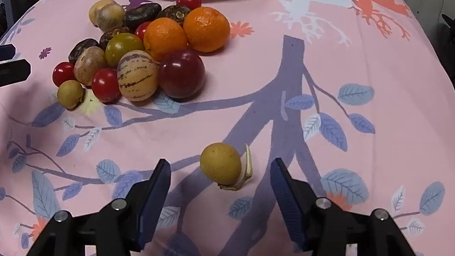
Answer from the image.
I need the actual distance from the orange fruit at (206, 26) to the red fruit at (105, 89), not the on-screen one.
10.6 centimeters

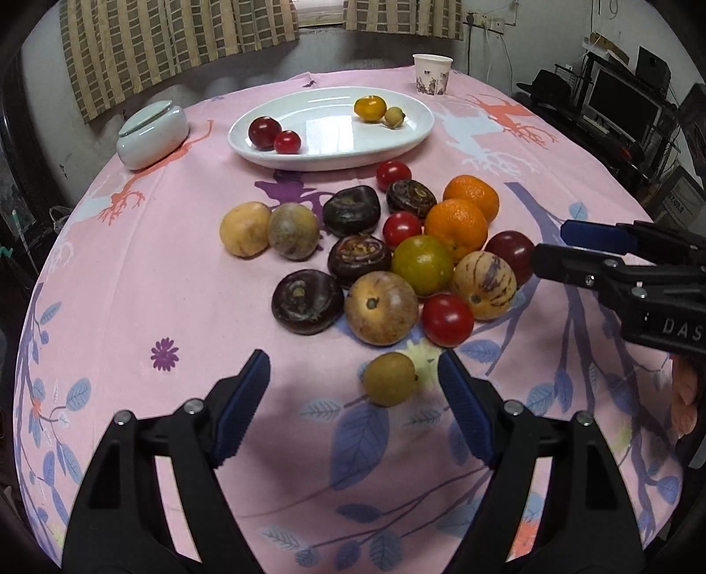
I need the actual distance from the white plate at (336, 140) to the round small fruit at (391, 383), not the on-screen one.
27.8 centimeters

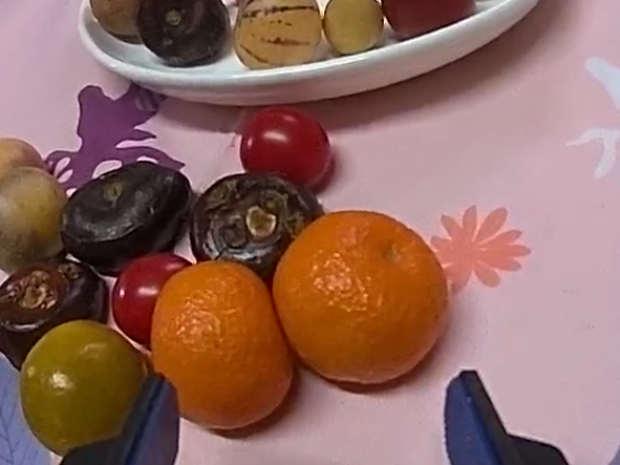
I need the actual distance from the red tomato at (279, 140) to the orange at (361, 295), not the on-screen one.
8.3 centimeters

